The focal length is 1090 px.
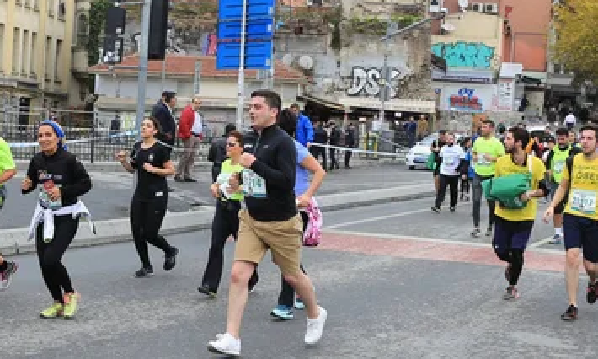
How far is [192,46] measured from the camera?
181ft

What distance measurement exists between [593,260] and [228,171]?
3.53 metres

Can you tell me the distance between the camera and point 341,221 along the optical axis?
1921 cm

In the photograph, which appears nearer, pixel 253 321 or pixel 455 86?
pixel 253 321

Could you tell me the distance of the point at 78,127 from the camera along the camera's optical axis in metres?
35.5

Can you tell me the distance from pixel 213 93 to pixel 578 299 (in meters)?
37.3

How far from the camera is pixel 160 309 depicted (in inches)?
374

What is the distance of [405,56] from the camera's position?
5287 cm

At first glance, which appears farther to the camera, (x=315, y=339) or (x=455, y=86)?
(x=455, y=86)

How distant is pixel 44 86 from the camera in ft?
197

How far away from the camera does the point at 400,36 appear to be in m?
52.7

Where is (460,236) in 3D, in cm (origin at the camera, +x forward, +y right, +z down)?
(1717, 254, 90)

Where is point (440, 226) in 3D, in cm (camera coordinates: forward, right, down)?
(1882, 243, 81)

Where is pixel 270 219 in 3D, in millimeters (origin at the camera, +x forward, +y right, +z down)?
(7696, -202, 285)

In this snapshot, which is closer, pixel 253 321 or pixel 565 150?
pixel 253 321

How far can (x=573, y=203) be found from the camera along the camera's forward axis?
10.2m

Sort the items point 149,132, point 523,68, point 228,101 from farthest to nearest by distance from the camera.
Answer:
point 523,68, point 228,101, point 149,132

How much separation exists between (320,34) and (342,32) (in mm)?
1074

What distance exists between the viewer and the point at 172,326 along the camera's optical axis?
8683mm

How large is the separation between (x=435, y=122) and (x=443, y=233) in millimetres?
38560

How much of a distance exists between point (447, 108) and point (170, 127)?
43.0m

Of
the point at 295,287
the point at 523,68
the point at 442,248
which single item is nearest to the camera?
the point at 295,287

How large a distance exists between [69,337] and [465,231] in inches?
433
